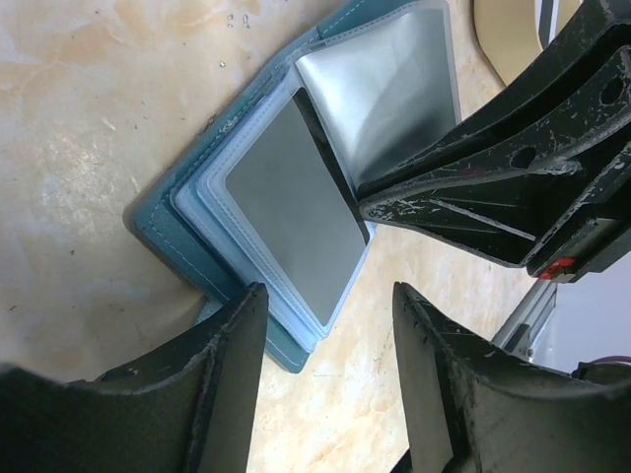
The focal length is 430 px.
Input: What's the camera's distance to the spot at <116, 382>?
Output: In camera coordinates, the spot at <116, 382> has a depth of 65 millimetres.
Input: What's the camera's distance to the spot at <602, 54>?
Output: In camera coordinates, the spot at <602, 54> has a depth of 133 millimetres.
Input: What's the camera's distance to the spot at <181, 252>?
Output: In camera coordinates, the spot at <181, 252> has a depth of 132 millimetres.
